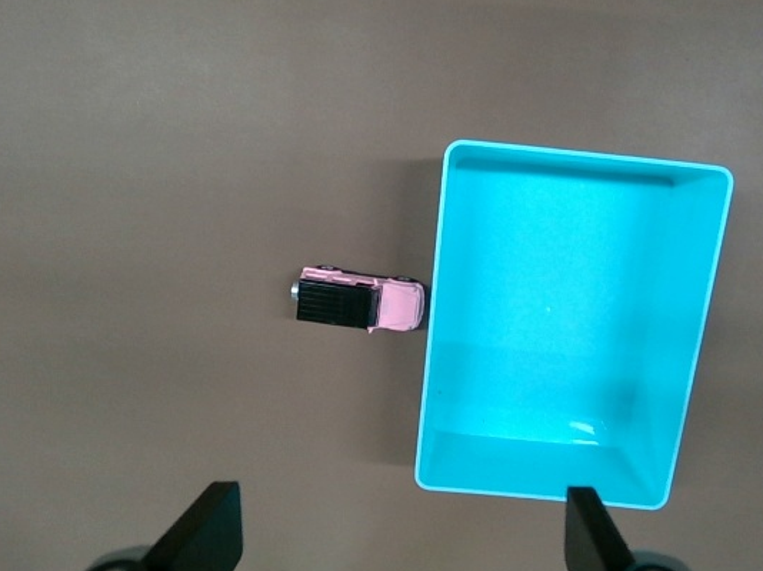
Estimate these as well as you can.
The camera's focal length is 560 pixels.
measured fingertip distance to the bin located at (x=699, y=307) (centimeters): 36
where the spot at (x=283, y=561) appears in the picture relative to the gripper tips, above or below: below
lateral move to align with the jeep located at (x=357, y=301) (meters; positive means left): +0.07
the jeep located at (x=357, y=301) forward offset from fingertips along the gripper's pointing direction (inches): 14
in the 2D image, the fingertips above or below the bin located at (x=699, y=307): below
